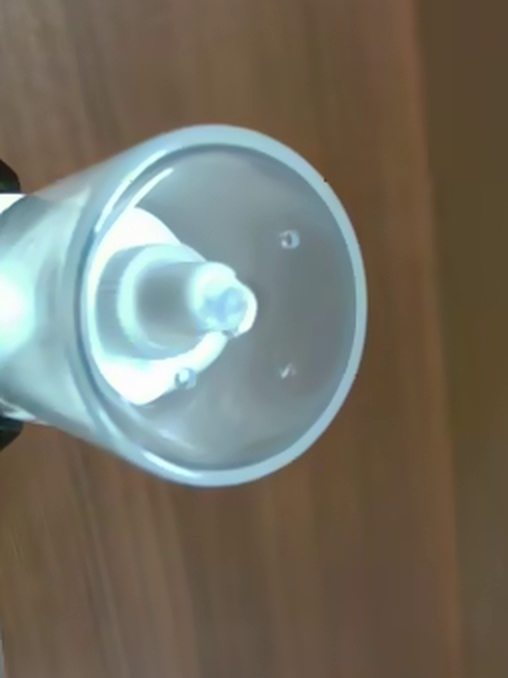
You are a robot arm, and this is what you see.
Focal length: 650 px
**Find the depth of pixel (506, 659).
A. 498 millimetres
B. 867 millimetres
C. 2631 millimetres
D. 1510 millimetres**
A.

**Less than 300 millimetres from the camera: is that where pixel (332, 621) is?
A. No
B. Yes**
A.

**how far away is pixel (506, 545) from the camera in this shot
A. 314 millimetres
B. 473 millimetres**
B.

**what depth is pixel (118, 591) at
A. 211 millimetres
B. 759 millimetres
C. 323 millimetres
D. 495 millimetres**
C.

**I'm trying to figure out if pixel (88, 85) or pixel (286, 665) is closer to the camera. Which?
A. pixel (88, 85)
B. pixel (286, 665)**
A.

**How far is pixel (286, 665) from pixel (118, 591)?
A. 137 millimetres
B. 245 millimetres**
A.

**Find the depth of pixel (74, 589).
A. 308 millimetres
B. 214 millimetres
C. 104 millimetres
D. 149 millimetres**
A.

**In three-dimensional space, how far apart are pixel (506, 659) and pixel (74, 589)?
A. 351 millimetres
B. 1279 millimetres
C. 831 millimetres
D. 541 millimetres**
A.

